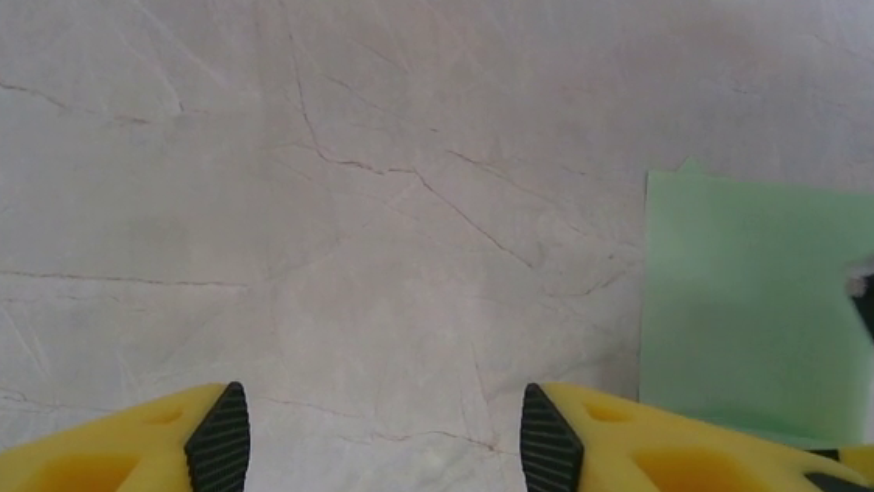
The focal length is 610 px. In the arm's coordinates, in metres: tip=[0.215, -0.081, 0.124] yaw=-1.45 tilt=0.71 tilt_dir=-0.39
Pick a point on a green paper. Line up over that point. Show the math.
Green paper: pixel (758, 346)
Where the gripper would land: (246, 343)
Offset right in the image ≈ 0.227 m
Offset up in the image ≈ -0.012 m
Image right, in the arm's axes = (cos(yaw), sin(yaw)) = (cos(-1.45), sin(-1.45)) = (0.121, -0.993)
Image up, in the arm's axes = (-sin(yaw), cos(yaw)) = (0.993, 0.121)
Move = offset right · image right + offset up · image up = 0.227 · (0.121, -0.993) + (-0.012) · (0.993, 0.121) = (0.016, -0.227) m
Target = tip + move = (0.215, -0.081) + (0.016, -0.227) = (0.231, -0.308) m
Distance to move = √(0.016² + (-0.227)²) = 0.228 m
Lined up to begin with (within 0.02 m)? 0.228 ≥ 0.02, so no
